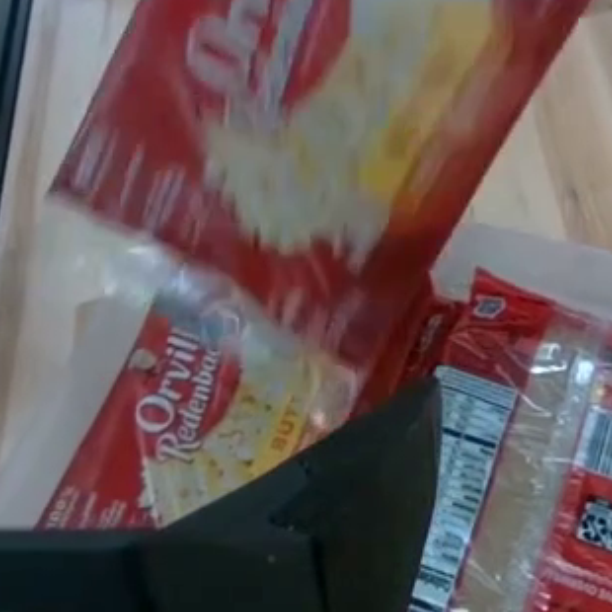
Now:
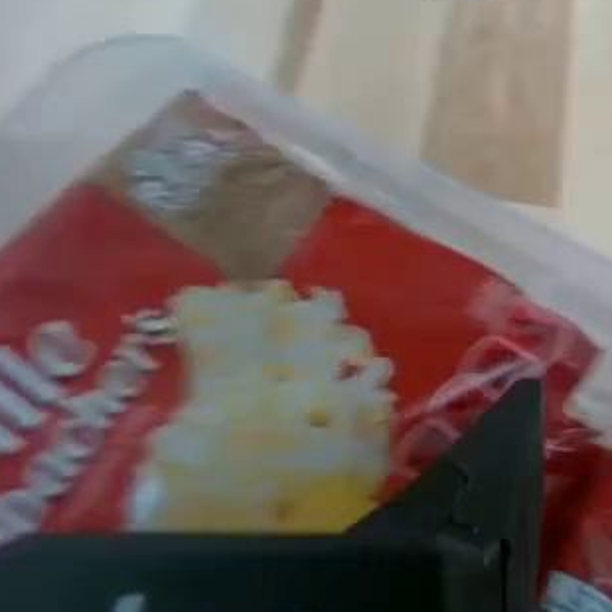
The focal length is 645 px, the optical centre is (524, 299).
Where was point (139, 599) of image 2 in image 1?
on the gripper
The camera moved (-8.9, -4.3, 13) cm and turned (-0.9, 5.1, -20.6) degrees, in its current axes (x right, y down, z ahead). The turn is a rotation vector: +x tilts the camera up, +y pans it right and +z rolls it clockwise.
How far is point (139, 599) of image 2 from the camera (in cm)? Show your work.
In image 1: it moves with the camera, so can't triangulate
Estimated depth ≈ 3.5 cm
